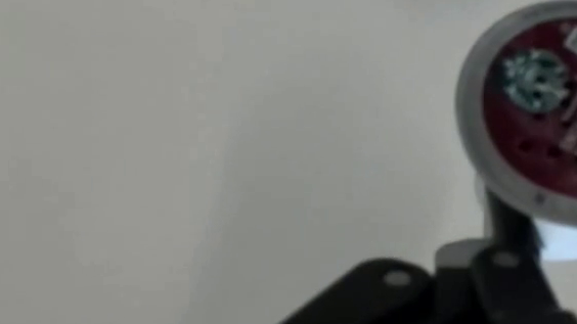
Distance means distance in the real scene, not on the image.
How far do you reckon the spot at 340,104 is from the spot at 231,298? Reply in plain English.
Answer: Straight line: 7.2 centimetres.
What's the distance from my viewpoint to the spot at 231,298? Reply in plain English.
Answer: Somewhere near 24.8 centimetres.
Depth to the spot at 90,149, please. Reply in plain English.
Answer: 25.3 centimetres from the camera.
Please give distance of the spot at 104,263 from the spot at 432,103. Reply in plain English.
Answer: Just about 11.6 centimetres.
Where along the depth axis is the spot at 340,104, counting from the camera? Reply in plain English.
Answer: That's 24.0 centimetres.
